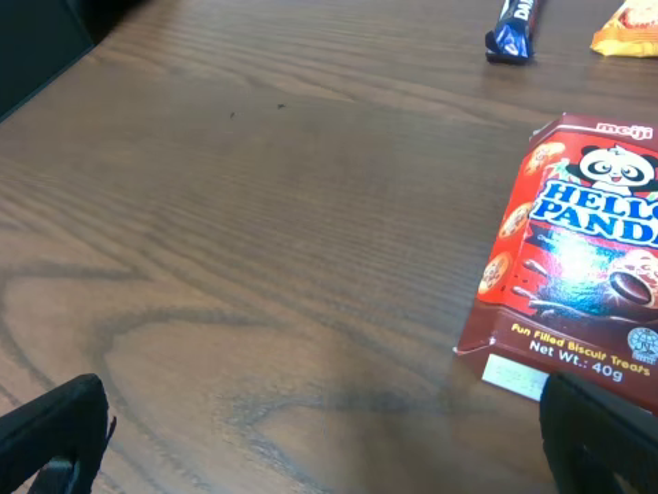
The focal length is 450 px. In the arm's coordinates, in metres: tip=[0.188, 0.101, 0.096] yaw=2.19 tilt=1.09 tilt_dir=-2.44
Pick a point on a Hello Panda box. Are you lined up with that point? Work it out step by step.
Hello Panda box: pixel (581, 309)
Spot straight below the gripper: (362, 491)
Error right in the image ≈ 0.090 m
Error up in the image ≈ 0.052 m
Image right, in the arm's axes = (cos(yaw), sin(yaw)) = (cos(2.19), sin(2.19)) = (-0.580, 0.814)
Image up, in the arm's axes = (-sin(yaw), cos(yaw)) = (-0.814, -0.580)
Move = error right × image right + error up × image up = 0.090 × (-0.580, 0.814) + 0.052 × (-0.814, -0.580) = (-0.095, 0.043) m
New position = tip + move = (0.188, 0.101) + (-0.095, 0.043) = (0.093, 0.144) m
Distance to move = √((-0.095)² + 0.043²) = 0.104 m
Lined up (within 0.02 m)? 0.104 ≥ 0.02, so no
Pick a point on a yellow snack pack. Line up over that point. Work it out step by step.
Yellow snack pack: pixel (647, 29)
Spot straight below the gripper: (362, 491)
Error right in the image ≈ 0.206 m
Error up in the image ≈ 0.260 m
Image right, in the arm's axes = (cos(yaw), sin(yaw)) = (cos(2.19), sin(2.19)) = (-0.580, 0.814)
Image up, in the arm's axes = (-sin(yaw), cos(yaw)) = (-0.814, -0.580)
Move = error right × image right + error up × image up = 0.206 × (-0.580, 0.814) + 0.260 × (-0.814, -0.580) = (-0.331, 0.017) m
New position = tip + move = (0.188, 0.101) + (-0.331, 0.017) = (-0.143, 0.118) m
Distance to move = √((-0.331)² + 0.017²) = 0.331 m
Lined up already (within 0.02 m)? 0.331 ≥ 0.02, so no
